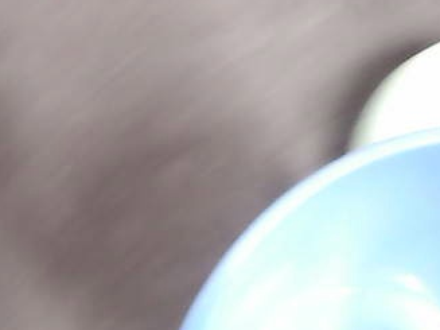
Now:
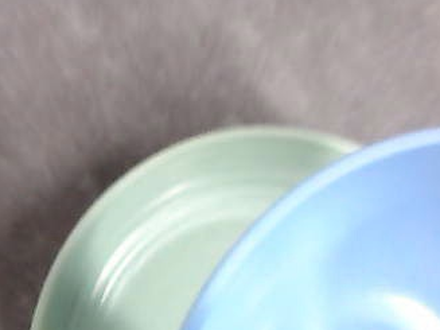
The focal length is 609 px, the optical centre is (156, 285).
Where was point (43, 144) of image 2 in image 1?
[340, 43]
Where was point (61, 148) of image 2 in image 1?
[350, 49]
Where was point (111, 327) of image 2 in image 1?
hidden
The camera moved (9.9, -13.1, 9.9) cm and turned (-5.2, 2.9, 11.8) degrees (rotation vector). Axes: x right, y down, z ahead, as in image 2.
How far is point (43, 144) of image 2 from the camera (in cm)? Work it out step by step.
Same point in image 1: (340, 43)
Lens distortion: small
With the camera's turn undone = (340, 43) rotated by (5.2, -2.9, -11.8) degrees = (254, -51)
Shift in x = 254 - 43 = 211 px
Pixels from centre = 254 - 156 = 98 px
Depth = (focal length * move right - pixels from centre * move ahead) / shift = (609 * 9.9 - 98 * 9.9) / 211 = (6029.1 - 970.2) / 211 = 5058.9 / 211 = 24.0 cm
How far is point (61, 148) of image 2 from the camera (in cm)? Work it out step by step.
Same point in image 1: (350, 49)
Lens distortion: small
With the camera's turn undone = (350, 49) rotated by (5.2, -2.9, -11.8) degrees = (265, -46)
Shift in x = 265 - 61 = 204 px
Pixels from centre = 265 - 156 = 109 px
Depth = (focal length * move right - pixels from centre * move ahead) / shift = (609 * 9.9 - 109 * 9.9) / 204 = (6029.1 - 1079.1) / 204 = 4950 / 204 = 24.3 cm
